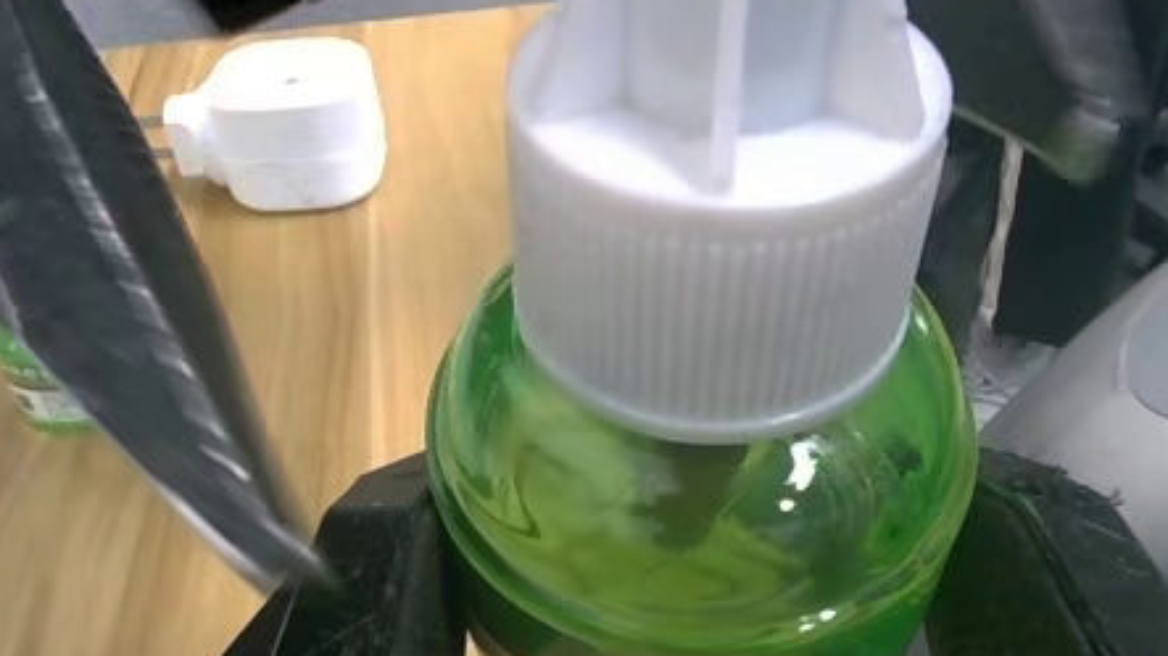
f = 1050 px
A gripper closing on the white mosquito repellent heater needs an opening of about 7.6 cm.
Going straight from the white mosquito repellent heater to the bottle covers 32.9 cm.
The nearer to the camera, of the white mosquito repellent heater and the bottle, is the bottle.
